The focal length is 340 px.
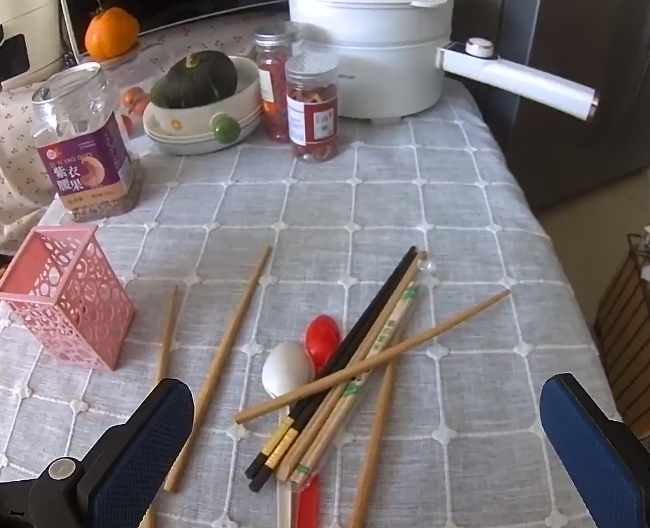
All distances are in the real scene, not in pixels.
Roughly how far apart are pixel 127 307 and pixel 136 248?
88mm

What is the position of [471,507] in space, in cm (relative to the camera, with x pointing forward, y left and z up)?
(22.1, -9.1, -16.0)

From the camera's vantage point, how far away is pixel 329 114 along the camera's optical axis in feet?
1.44

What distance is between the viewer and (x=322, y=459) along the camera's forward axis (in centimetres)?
25.5

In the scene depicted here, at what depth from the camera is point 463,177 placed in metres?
0.45

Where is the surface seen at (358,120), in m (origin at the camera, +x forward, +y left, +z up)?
(0.537, -0.044, 0.196)

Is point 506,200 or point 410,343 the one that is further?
point 506,200

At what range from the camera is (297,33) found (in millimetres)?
416

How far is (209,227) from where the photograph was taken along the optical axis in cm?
41.9

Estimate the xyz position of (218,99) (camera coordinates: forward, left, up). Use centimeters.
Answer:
(47.0, 13.7, 20.2)

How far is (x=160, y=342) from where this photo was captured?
330mm

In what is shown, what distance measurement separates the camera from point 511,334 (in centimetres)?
31.1

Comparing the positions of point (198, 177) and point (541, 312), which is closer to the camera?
point (541, 312)

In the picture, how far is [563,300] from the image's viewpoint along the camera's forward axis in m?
0.33

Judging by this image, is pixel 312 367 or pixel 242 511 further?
pixel 312 367

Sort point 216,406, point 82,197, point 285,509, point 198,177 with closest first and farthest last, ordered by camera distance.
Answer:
point 285,509
point 216,406
point 82,197
point 198,177

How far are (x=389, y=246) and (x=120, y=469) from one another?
1.114 feet

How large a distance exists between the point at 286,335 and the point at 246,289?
0.189ft

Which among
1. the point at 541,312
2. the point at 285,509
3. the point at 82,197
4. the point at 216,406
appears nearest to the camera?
the point at 285,509

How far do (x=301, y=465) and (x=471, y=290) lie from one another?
0.21m

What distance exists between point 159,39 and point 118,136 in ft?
1.06

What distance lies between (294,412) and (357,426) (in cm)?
4.5

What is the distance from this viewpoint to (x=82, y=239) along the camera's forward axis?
287 mm
